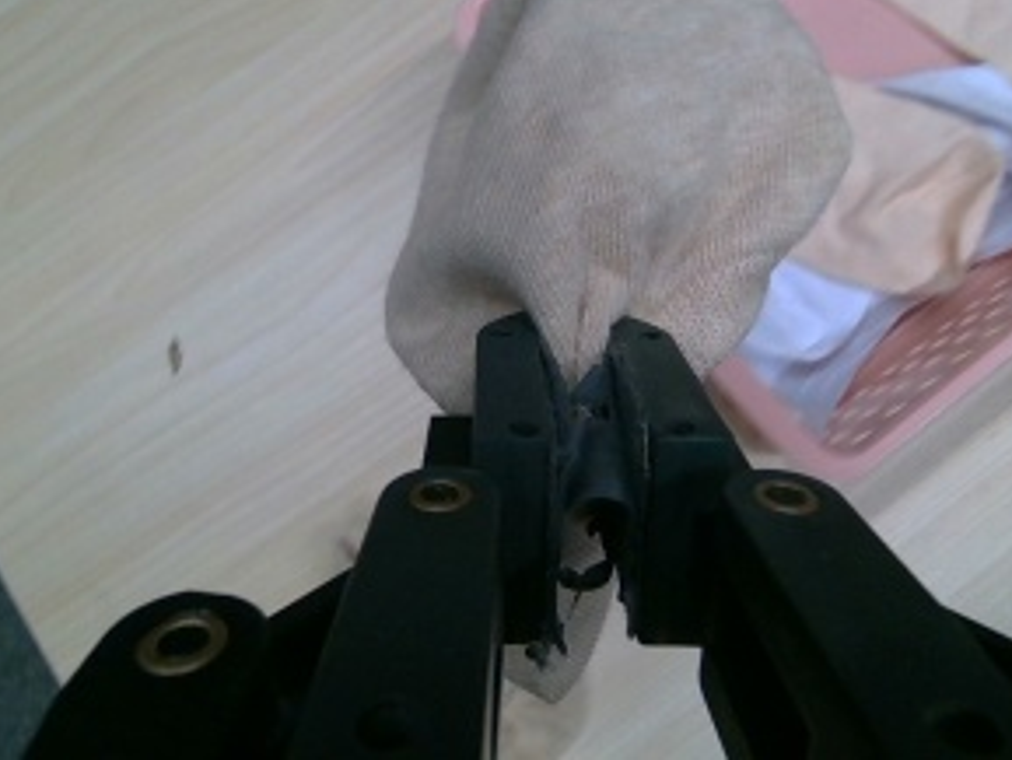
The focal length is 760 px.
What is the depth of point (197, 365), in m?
0.338
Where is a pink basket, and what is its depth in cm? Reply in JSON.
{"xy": [975, 330], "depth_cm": 27.4}
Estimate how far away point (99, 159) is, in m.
0.357
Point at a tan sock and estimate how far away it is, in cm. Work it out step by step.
Pixel: (898, 229)
Edge pixels: (874, 289), (926, 107)
Size in the image = √((926 - 874)² + (289 - 107)²) = 189 px
Actual size ≈ 7.6 cm
Depth = focal length × actual size / size in the image = 760 × 7.6 / 189 = 30.6 cm
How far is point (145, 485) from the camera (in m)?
0.329
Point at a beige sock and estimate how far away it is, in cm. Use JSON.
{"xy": [642, 152], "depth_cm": 9.4}
